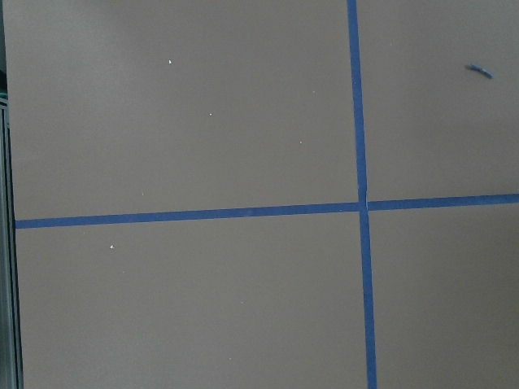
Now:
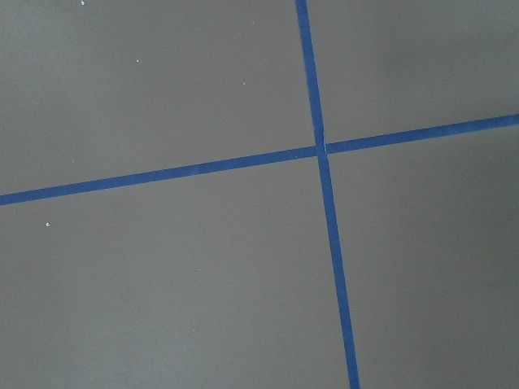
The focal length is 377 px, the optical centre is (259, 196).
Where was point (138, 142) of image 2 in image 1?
[202, 183]
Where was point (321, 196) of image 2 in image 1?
[359, 247]
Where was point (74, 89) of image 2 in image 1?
[152, 133]
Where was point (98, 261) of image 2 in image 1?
[152, 285]
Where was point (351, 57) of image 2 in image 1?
[396, 129]
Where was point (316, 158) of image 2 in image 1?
[357, 213]
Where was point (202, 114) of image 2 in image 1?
[260, 164]
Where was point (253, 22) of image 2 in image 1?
[313, 92]
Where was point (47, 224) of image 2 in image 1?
[111, 246]
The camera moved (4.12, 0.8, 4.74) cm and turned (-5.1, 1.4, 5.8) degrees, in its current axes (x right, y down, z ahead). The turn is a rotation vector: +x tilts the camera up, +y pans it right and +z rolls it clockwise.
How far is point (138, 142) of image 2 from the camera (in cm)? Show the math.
Same point in image 1: (202, 183)
Lens distortion: small
Corrected for the turn = (202, 183) rotated by (5.1, -1.4, -5.8) degrees = (189, 156)
Parallax in x = 189 − 138 = 51 px
Pixels from centre = 189 − 259 = -70 px
Depth = (focal length × move right − pixels from centre × move ahead) ÷ parallax = (377 × 4.12 − (-70) × 4.74) ÷ 51 = (1553.24 − (-331.8)) ÷ 51 = 1885.04 ÷ 51 = 37.0 cm
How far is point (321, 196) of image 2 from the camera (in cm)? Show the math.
Same point in image 1: (359, 247)
Lens distortion: small
Corrected for the turn = (359, 247) rotated by (5.1, -1.4, -5.8) degrees = (351, 203)
Parallax in x = 351 − 321 = 30 px
Pixels from centre = 351 − 259 = 92 px
Depth = (focal length × move right − pixels from centre × move ahead) ÷ parallax = (377 × 4.12 − 92 × 4.74) ÷ 30 = (1553.24 − 436.08) ÷ 30 = 1117.16 ÷ 30 = 37.2 cm
